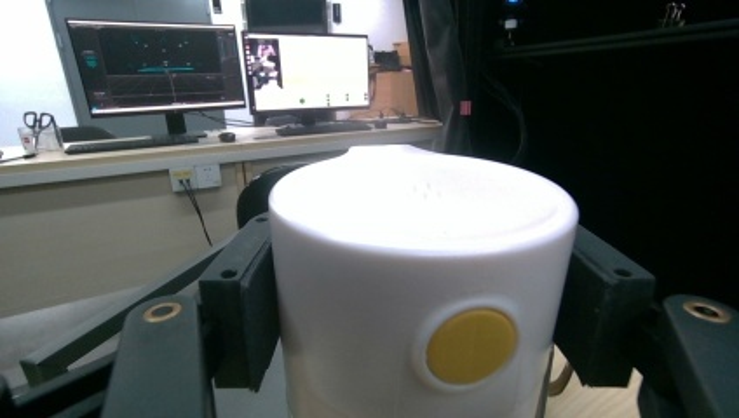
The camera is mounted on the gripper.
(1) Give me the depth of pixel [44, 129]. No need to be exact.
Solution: 5 ft
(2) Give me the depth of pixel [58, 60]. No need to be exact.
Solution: 10 ft
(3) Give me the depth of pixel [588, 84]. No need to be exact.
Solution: 4 ft
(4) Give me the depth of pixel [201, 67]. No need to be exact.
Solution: 5 ft
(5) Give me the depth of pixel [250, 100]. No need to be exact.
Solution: 6 ft
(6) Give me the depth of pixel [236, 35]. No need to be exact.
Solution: 5 ft
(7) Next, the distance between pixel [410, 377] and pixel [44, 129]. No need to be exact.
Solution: 6 ft
